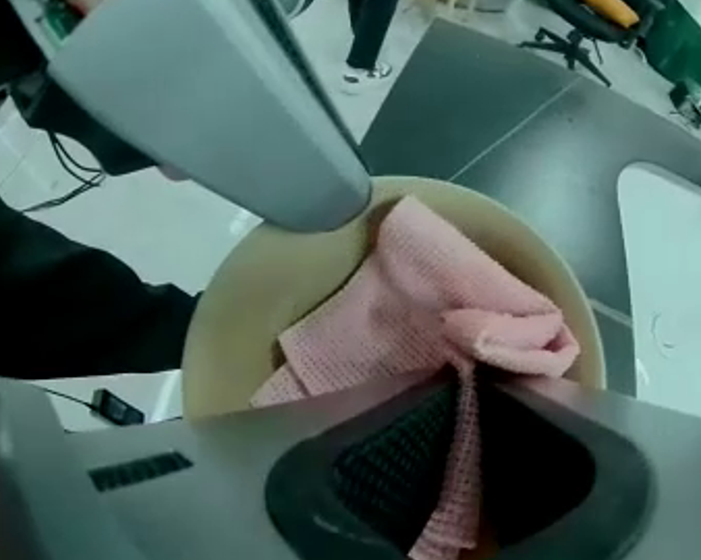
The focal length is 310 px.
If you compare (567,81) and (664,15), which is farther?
(664,15)

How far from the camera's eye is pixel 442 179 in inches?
6.40

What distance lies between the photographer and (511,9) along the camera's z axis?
60.55 inches

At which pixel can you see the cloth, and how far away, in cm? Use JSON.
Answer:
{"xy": [419, 291], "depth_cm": 11.2}

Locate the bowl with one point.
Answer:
(247, 330)

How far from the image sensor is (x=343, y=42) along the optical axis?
54.19 inches

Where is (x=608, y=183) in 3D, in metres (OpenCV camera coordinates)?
(0.180, -0.064, 0.162)

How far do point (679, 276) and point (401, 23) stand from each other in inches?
77.11

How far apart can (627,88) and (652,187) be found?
2.314 meters

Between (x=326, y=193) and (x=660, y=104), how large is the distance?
275.7 centimetres

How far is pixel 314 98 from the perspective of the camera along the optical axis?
0.068 meters

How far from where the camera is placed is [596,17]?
2.838 feet

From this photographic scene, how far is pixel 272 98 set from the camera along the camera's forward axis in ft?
0.182

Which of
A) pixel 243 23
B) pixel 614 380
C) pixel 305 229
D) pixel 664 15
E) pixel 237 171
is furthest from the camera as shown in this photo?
pixel 664 15

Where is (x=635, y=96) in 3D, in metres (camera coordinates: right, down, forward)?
(1.876, -1.227, 1.267)

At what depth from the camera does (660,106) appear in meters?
1.249

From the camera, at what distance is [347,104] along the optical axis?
1264 millimetres

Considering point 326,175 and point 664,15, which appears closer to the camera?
point 326,175

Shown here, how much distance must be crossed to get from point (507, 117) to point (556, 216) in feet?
0.283
